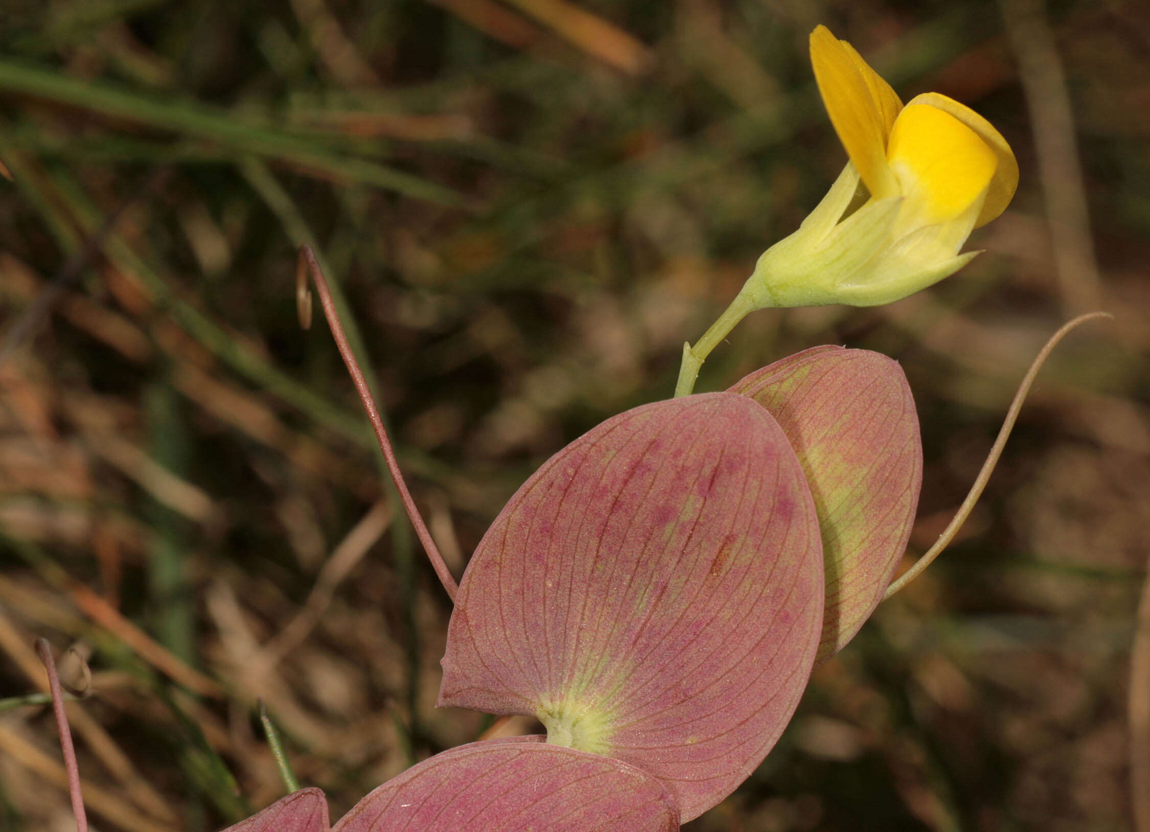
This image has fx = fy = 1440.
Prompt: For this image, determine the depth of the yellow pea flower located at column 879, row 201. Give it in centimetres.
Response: Somewhere near 6 cm.

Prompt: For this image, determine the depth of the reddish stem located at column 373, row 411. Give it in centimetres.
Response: Somewhere near 6 cm.

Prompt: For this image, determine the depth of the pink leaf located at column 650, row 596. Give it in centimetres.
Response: Somewhere near 6 cm.

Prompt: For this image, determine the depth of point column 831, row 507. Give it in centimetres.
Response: Somewhere near 6 cm.

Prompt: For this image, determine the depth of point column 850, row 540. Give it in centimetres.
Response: Somewhere near 6 cm.

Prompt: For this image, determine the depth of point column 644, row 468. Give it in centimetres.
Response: Somewhere near 6 cm.

